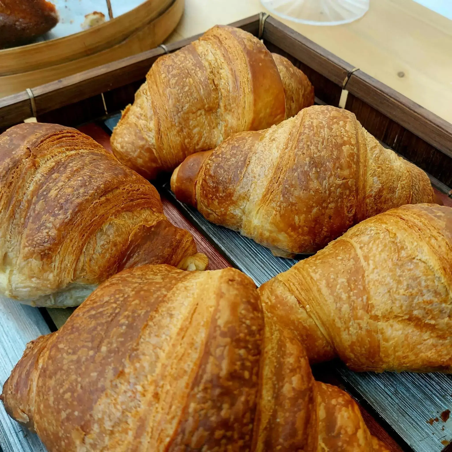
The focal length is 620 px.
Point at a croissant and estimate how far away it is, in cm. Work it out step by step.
Position in the image: (299, 181)
Edges: (172, 191), (424, 172)
Apparent span = √((424 − 172)² + (191 − 172)²) = 253 px
True span ≈ 14.5 cm
Depth = focal length × true span ÷ apparent span = 620 × 14.5 ÷ 253 = 35.5 cm
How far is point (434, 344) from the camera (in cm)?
31.4
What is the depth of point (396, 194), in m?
0.360
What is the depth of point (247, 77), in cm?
38.7
